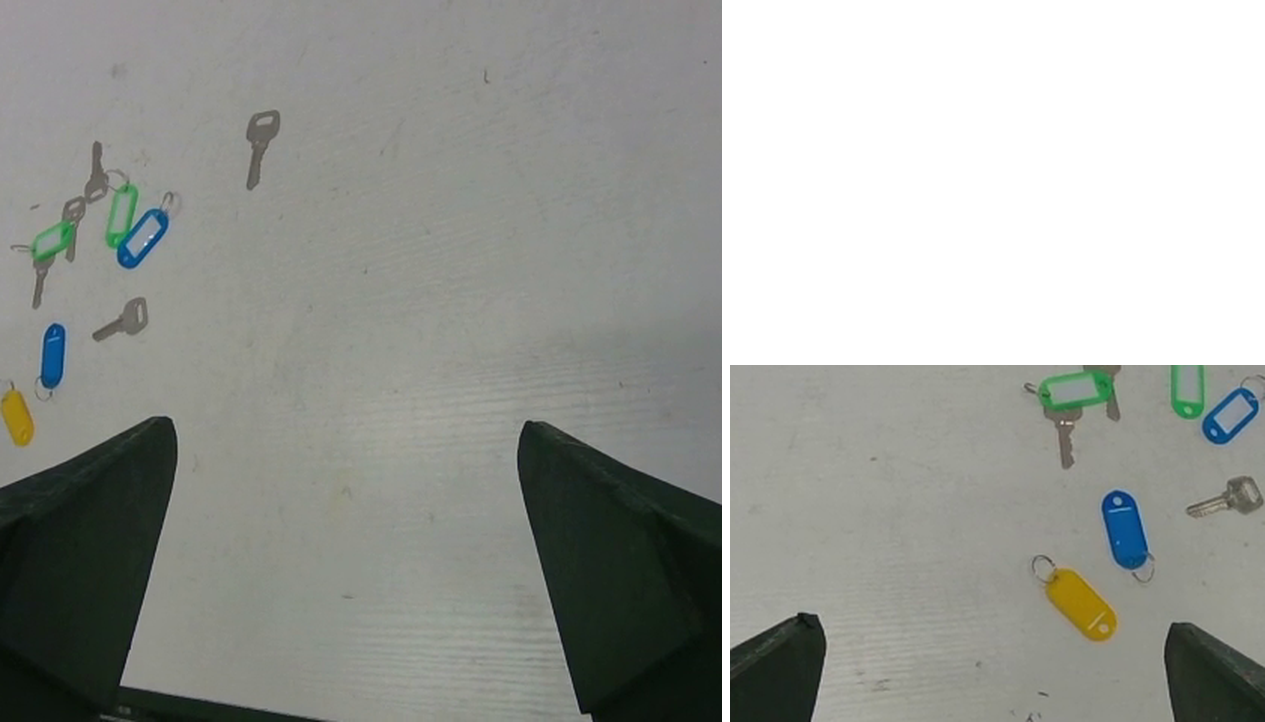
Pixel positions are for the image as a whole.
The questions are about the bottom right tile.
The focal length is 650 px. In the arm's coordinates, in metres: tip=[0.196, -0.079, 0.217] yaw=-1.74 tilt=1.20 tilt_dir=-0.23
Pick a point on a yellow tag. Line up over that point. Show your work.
Yellow tag: at (1080, 602)
Spot straight below the gripper: (940, 708)
Offset right in the image ≈ 0.077 m
Offset up in the image ≈ 0.062 m
Image right, in the arm's axes = (cos(yaw), sin(yaw)) = (cos(-1.74), sin(-1.74)) = (-0.168, -0.986)
Image up, in the arm's axes = (-sin(yaw), cos(yaw)) = (0.986, -0.168)
Move = offset right × image right + offset up × image up = 0.077 × (-0.168, -0.986) + 0.062 × (0.986, -0.168) = (0.048, -0.086) m
Target = tip + move = (0.196, -0.079) + (0.048, -0.086) = (0.244, -0.165) m
Length of the move = √(0.048² + (-0.086)²) = 0.098 m
Lined up already (within 0.02 m)? 0.098 ≥ 0.02, so no
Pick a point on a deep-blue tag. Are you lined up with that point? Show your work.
Deep-blue tag: at (1123, 527)
Spot straight below the gripper: (940, 708)
Offset right in the image ≈ 0.104 m
Offset up in the image ≈ 0.108 m
Image right, in the arm's axes = (cos(yaw), sin(yaw)) = (cos(-1.74), sin(-1.74)) = (-0.168, -0.986)
Image up, in the arm's axes = (-sin(yaw), cos(yaw)) = (0.986, -0.168)
Move = offset right × image right + offset up × image up = 0.104 × (-0.168, -0.986) + 0.108 × (0.986, -0.168) = (0.089, -0.121) m
Target = tip + move = (0.196, -0.079) + (0.089, -0.121) = (0.285, -0.200) m
Length of the move = √(0.089² + (-0.121)²) = 0.150 m
Lined up (within 0.02 m)? 0.150 ≥ 0.02, so no
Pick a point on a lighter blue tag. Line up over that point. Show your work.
Lighter blue tag: at (1234, 413)
Spot straight below the gripper: (940, 708)
Offset right in the image ≈ 0.182 m
Offset up in the image ≈ 0.193 m
Image right, in the arm's axes = (cos(yaw), sin(yaw)) = (cos(-1.74), sin(-1.74)) = (-0.168, -0.986)
Image up, in the arm's axes = (-sin(yaw), cos(yaw)) = (0.986, -0.168)
Move = offset right × image right + offset up × image up = 0.182 × (-0.168, -0.986) + 0.193 × (0.986, -0.168) = (0.160, -0.212) m
Target = tip + move = (0.196, -0.079) + (0.160, -0.212) = (0.356, -0.291) m
Length of the move = √(0.160² + (-0.212)²) = 0.266 m
Lined up already (within 0.02 m)? 0.266 ≥ 0.02, so no
